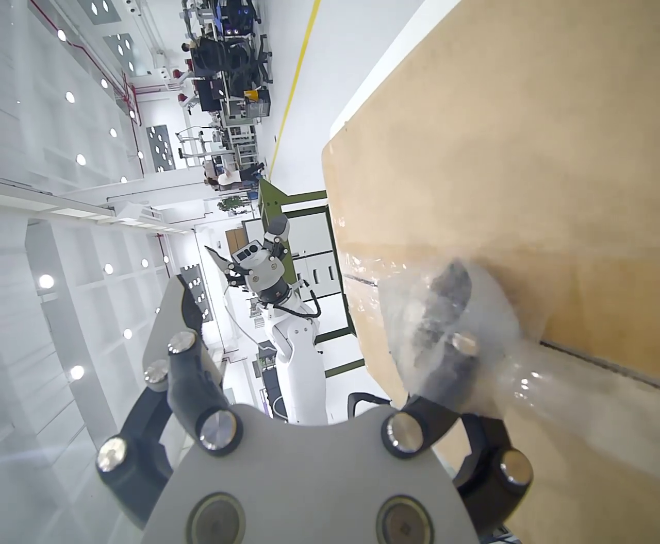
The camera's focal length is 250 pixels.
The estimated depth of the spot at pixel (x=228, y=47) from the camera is 2800 mm.
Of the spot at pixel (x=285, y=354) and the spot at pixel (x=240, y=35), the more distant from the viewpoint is the spot at pixel (x=240, y=35).
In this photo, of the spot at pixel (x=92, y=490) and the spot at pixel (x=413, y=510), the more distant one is the spot at pixel (x=92, y=490).
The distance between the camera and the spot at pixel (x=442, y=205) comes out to 103 mm.
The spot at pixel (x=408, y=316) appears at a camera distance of 88 mm.
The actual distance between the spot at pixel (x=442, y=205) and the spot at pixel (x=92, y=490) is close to 6178 mm.
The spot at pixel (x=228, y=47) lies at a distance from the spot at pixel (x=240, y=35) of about 209 mm.
